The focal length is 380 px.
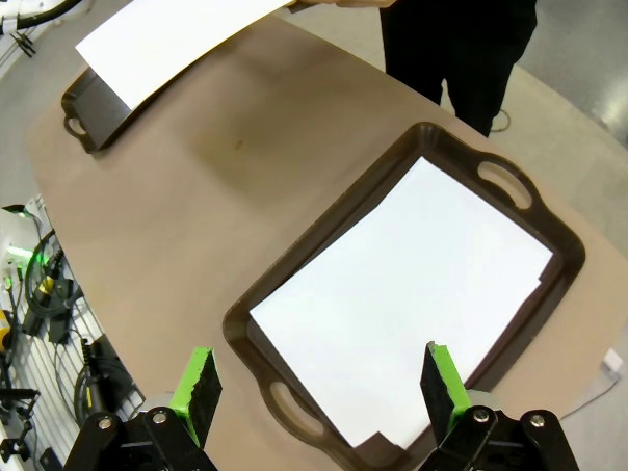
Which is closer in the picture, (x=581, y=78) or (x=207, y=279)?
(x=207, y=279)

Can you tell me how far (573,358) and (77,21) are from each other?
4113 millimetres

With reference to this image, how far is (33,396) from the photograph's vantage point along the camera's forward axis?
1.876 feet

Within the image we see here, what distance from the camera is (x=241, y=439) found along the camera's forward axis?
42.8cm

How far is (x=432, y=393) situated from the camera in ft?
0.380

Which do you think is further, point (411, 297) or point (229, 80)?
point (229, 80)

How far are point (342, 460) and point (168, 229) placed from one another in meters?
0.408

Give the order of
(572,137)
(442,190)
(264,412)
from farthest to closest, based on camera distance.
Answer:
(572,137) > (442,190) > (264,412)

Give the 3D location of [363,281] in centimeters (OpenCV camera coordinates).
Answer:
(6.1, 5.7, 46.1)

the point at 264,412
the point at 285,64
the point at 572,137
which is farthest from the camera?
the point at 572,137

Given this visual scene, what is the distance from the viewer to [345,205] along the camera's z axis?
0.482 metres

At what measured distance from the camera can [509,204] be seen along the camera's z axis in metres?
0.447

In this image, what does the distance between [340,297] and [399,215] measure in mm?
130

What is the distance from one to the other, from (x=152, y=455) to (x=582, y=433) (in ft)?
4.928

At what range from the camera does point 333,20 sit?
1842mm

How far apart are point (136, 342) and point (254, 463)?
0.801 feet

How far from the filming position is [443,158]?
48.7 cm

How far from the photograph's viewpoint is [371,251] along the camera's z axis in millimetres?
470

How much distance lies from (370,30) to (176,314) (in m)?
1.797

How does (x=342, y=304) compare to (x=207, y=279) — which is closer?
(x=342, y=304)

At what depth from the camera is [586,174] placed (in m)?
1.252

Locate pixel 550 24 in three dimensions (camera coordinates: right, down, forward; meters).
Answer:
(1.294, -1.170, 1.538)

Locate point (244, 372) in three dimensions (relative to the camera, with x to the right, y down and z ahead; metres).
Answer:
(-0.089, 0.176, 0.456)
